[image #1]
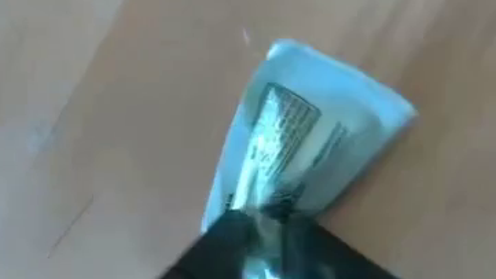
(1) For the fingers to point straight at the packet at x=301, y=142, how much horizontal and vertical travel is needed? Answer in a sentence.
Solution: Go 5 mm right and 26 mm up.
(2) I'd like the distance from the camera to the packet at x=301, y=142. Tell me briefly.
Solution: Depth: 94 mm.
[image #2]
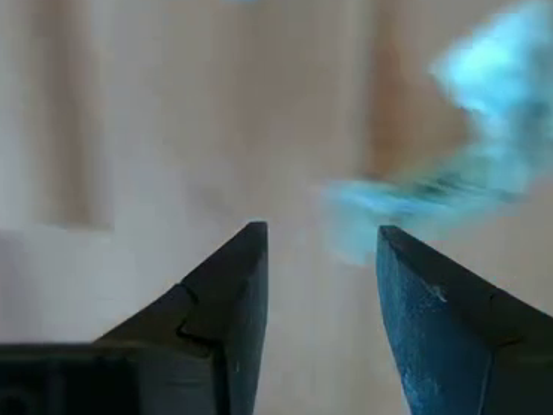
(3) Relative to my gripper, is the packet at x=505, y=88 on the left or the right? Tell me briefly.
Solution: Right, judging by the image.
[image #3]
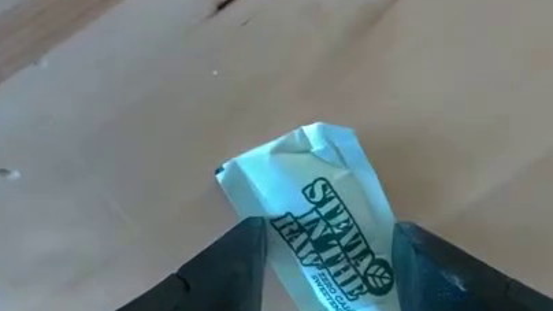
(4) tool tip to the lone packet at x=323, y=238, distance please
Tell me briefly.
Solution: 7 mm in a straight line.
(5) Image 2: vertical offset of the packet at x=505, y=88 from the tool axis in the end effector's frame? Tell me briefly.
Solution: Just 26 mm up.
